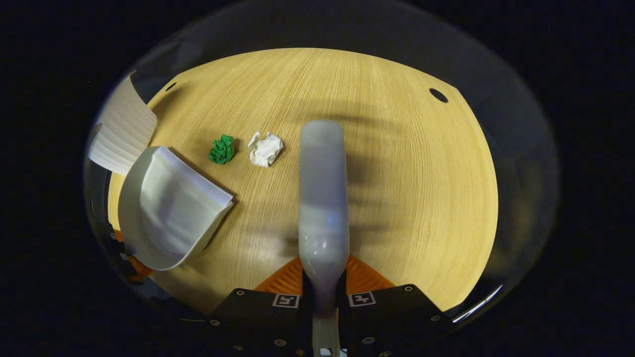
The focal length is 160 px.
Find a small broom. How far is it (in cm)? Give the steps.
Location: (322, 188)
Edge pixels: (298, 238), (349, 238)
Apparent size = 349 − 298 = 51 px
Actual size ≈ 3.6 cm
Distance from the camera = focal length × actual size ÷ apparent size = 160 × 3.6 ÷ 51 = 11.3 cm
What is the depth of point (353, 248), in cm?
16.3
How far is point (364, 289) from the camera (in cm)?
7.7
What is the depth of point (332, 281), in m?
0.10
